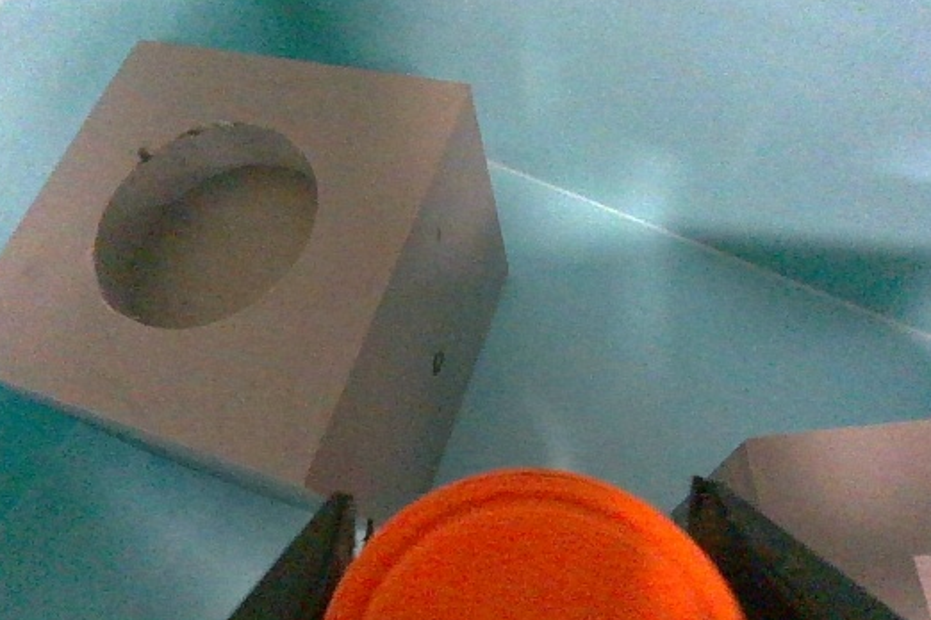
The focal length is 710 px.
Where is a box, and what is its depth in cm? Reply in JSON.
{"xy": [248, 278], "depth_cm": 15.7}
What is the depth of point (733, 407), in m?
0.20
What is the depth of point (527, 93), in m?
0.21
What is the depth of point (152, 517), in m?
0.22
